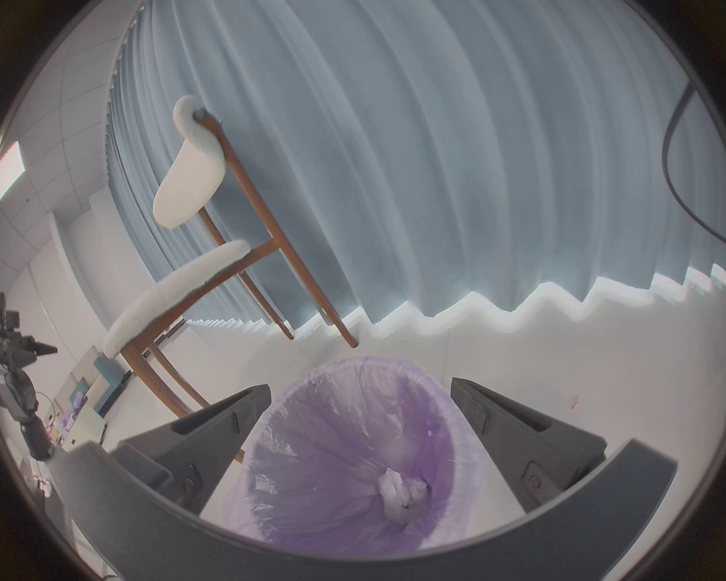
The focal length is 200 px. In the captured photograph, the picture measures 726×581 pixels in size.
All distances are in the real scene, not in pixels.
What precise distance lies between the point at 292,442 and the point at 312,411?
46mm

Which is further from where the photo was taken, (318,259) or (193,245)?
(193,245)

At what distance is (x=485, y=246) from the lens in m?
0.39

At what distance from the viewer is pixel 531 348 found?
13.47 inches

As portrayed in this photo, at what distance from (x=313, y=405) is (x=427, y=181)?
1.457 feet

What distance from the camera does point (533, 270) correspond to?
38.6cm

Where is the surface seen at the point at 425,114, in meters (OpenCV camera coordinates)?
(0.129, -0.360, 0.306)

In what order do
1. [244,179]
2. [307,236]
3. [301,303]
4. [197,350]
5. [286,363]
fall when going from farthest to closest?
[197,350]
[301,303]
[286,363]
[307,236]
[244,179]

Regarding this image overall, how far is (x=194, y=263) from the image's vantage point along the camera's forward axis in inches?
9.94

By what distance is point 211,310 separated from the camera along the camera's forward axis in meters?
1.37

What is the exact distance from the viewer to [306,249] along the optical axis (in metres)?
0.60

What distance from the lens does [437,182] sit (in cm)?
37.7

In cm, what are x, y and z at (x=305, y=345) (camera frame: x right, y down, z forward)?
(-22.1, 21.2, 72.9)

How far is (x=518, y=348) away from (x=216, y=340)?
1.68 metres

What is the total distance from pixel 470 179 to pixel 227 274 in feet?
1.85

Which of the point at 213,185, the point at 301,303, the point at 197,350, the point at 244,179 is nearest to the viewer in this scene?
the point at 244,179

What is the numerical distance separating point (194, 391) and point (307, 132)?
0.81 metres

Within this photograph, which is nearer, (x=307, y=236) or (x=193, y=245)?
(x=307, y=236)

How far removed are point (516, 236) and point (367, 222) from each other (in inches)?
13.85

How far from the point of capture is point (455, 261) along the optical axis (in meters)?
0.47

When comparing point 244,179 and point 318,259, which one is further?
point 318,259

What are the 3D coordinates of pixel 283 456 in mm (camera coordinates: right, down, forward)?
(-92, 191, 173)

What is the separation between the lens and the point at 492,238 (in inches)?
14.02
